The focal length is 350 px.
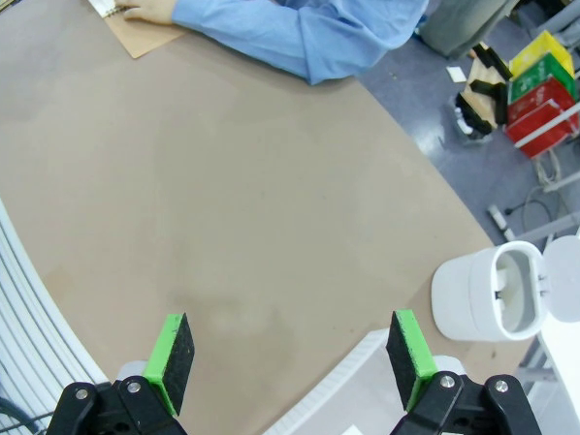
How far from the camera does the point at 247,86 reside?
532mm

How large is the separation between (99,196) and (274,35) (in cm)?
35.2

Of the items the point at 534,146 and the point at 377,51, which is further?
the point at 534,146

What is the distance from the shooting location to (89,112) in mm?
463

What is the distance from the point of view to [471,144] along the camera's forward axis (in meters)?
1.788

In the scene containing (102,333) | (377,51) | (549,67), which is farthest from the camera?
(549,67)

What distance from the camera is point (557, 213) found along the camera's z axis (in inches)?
72.56

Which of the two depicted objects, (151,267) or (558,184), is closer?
(151,267)

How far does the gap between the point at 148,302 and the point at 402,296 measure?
1.165 feet

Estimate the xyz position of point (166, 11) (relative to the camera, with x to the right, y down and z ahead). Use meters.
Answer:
(-0.212, -0.353, 0.505)

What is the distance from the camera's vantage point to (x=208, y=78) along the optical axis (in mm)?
520

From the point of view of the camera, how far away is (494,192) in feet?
5.713

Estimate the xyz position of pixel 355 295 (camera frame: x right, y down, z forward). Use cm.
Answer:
(9.1, 10.8, 47.9)

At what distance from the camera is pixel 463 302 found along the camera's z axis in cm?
42.4

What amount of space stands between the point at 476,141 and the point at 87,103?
73.50 inches

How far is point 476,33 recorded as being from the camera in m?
1.641

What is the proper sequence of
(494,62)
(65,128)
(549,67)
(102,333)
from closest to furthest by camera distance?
(102,333)
(65,128)
(549,67)
(494,62)

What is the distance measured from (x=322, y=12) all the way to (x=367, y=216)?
0.334 metres

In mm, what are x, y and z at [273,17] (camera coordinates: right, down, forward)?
(-28, -315, 494)

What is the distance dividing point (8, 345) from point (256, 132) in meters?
0.486

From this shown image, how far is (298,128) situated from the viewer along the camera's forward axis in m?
0.530

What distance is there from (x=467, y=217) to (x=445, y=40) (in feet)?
5.722
